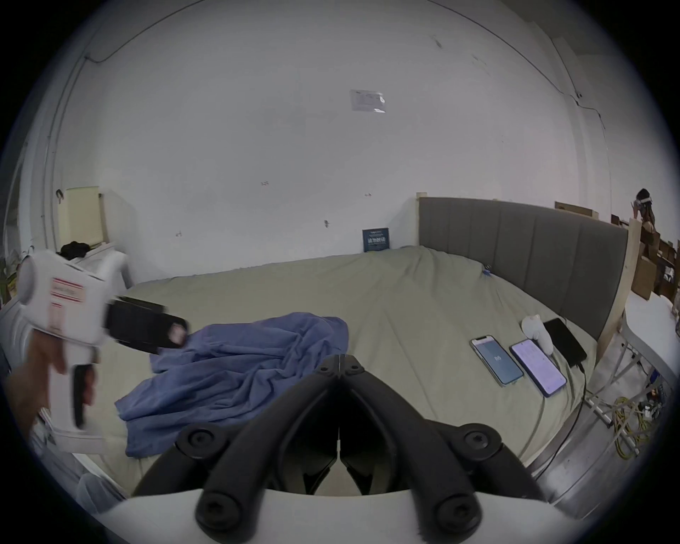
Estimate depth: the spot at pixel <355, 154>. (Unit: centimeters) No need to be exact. 109
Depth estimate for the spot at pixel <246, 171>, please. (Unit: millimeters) 1006
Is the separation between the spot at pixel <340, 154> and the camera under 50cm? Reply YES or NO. NO
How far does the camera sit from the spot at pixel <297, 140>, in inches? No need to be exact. 39
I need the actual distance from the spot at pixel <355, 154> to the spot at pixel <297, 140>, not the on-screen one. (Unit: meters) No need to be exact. 0.36
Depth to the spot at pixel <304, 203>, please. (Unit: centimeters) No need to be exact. 114
